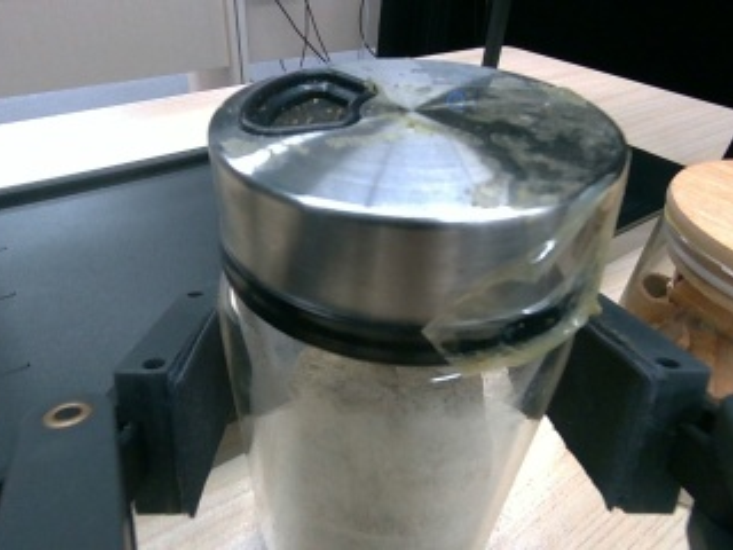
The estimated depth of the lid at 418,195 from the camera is 51 mm.
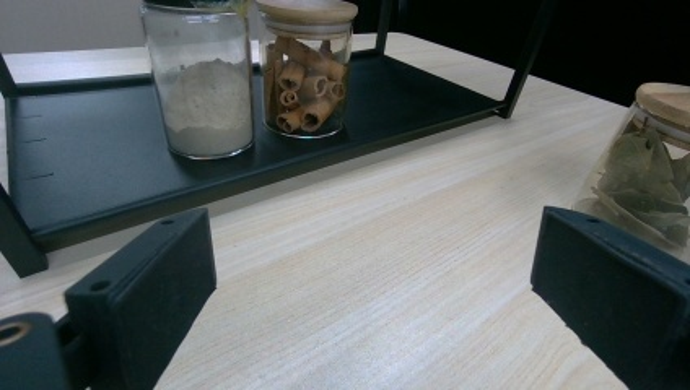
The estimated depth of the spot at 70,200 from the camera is 168 mm.
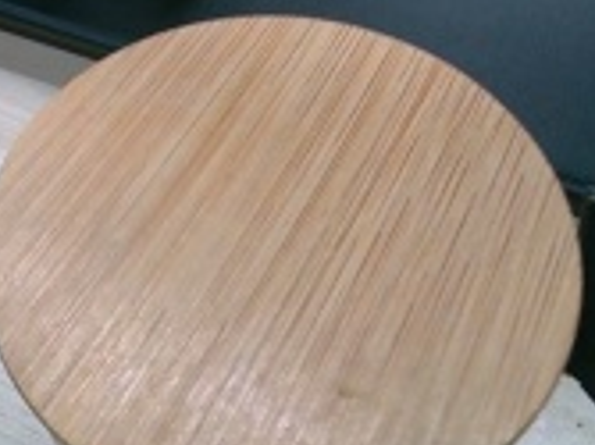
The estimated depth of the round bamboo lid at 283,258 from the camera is 89 mm.
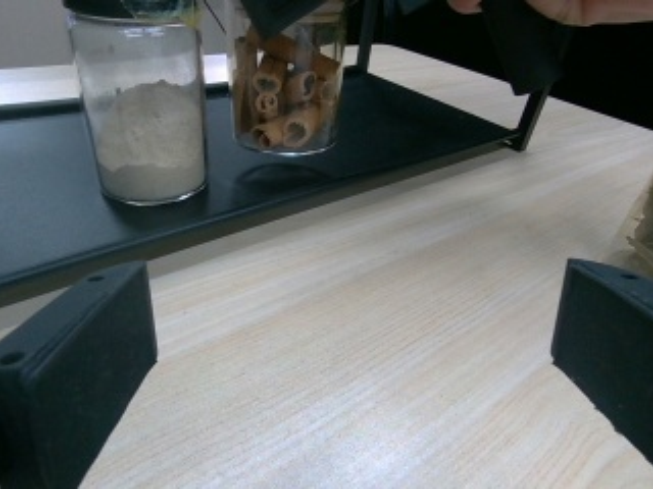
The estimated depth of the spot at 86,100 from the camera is 186 mm.
